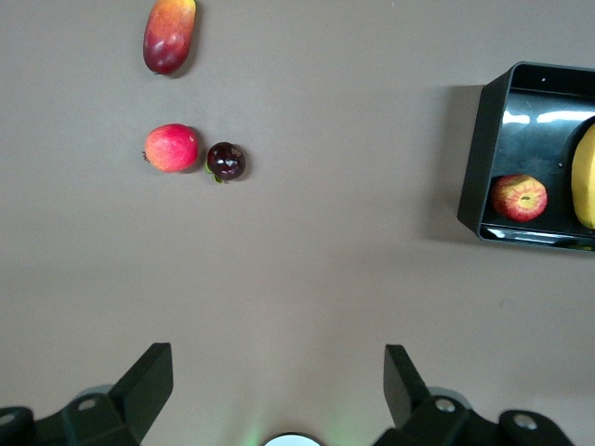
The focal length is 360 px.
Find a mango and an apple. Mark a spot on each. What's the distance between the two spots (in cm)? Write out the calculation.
Mango: at (170, 23), depth ≈ 51.6 cm
Apple: at (519, 197), depth ≈ 53.2 cm
Offset across the image ≈ 57.1 cm
Depth offset = 53.2 - 51.6 = 1.6 cm
Total distance = √(offset across the image² + depth offset²) = √(57.1² + 1.6²) = 57.1 cm
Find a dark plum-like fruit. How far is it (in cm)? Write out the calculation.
Pixel: (226, 160)
Edges: (206, 162), (244, 162)
Apparent span = 244 - 206 = 38 px
True span ≈ 5.9 cm
Distance = focal length · true span / apparent span = 360 · 5.9 / 38 = 55.9 cm
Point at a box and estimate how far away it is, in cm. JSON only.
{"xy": [535, 111], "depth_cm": 57.1}
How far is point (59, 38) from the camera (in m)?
0.578
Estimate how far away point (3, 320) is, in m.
0.682
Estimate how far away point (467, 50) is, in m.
0.558
